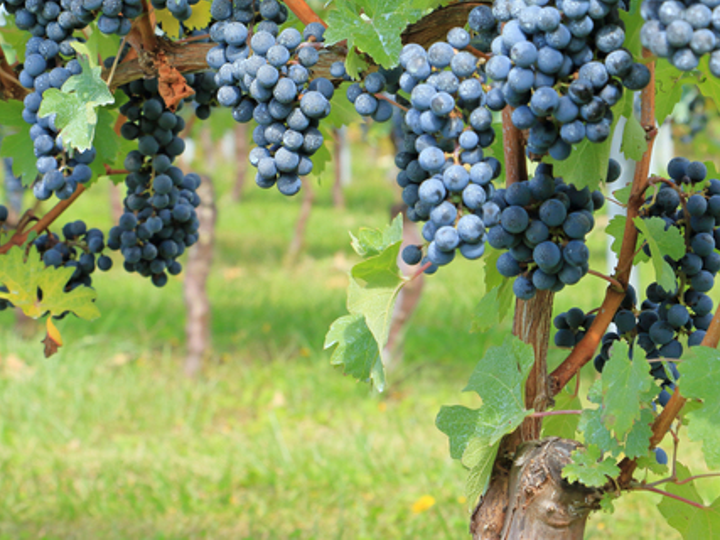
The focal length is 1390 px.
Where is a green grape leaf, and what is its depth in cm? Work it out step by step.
Position in the image: (489, 414)
Edges: (467, 496), (516, 338)
Apparent span = √((516 - 467)² + (496 - 338)²) = 165 px
Real span ≈ 12.0 cm
Depth = focal length × real span / apparent span = 1390 × 12.0 / 165 = 101.1 cm
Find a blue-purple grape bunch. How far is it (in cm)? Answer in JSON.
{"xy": [558, 37], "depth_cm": 83.8}
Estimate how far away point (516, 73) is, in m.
0.846
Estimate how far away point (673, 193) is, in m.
1.037
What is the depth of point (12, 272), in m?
1.312
